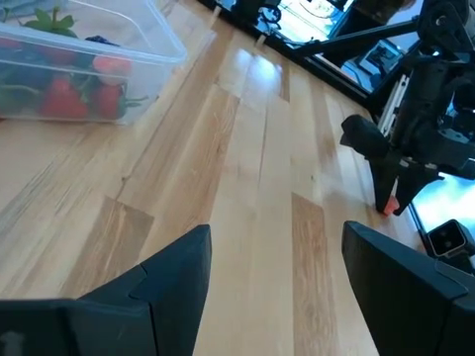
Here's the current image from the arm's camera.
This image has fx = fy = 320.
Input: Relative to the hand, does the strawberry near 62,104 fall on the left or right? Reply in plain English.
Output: I'm going with left.
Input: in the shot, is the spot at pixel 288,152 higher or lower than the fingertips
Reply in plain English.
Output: In the shot, the spot at pixel 288,152 appears higher than the fingertips.
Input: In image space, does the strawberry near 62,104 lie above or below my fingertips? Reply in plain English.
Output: The strawberry near 62,104 appears above the fingertips in the camera image.
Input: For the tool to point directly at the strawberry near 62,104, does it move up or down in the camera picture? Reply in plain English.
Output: Shift up, then it points at the strawberry near 62,104.
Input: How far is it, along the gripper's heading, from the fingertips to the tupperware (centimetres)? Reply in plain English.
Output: About 11.6 centimetres, forward only.
